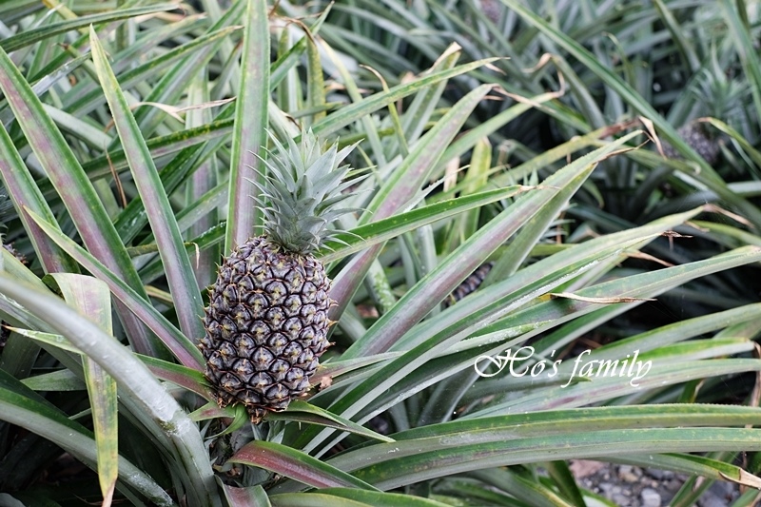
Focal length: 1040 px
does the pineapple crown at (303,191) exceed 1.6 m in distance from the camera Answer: no
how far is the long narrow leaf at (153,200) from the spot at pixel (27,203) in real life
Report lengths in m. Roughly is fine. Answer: About 0.13 m, straight-line.
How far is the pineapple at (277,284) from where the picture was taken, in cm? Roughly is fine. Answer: The pineapple at (277,284) sits about 100 cm away.
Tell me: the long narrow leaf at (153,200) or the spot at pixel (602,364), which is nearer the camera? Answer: That's the long narrow leaf at (153,200).
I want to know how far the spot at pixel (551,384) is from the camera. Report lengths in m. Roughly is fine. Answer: Looks like 1.25 m.
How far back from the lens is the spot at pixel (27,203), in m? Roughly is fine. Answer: It's 1.07 m away.
